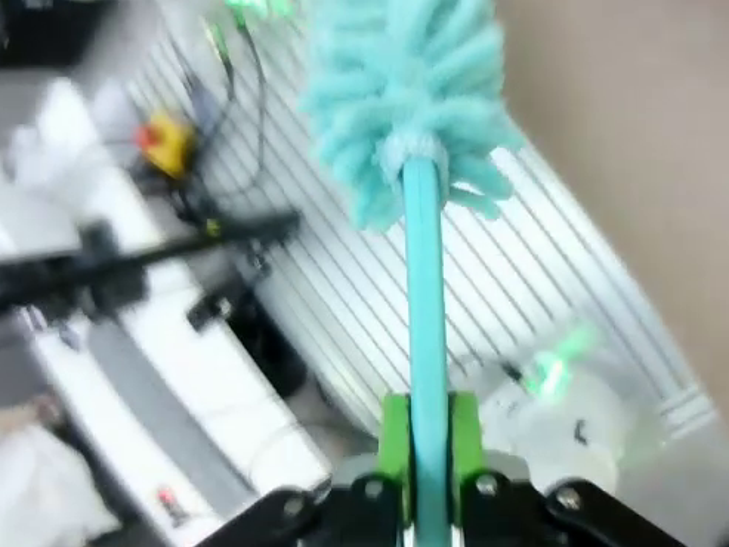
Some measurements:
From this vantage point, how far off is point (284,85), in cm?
73.5 centimeters

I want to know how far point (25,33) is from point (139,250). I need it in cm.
177.7 centimeters

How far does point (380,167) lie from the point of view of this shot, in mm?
150 millimeters

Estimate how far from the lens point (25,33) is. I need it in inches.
61.6 inches

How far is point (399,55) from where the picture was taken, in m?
0.142 meters

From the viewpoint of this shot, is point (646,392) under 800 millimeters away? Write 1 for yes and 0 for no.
1

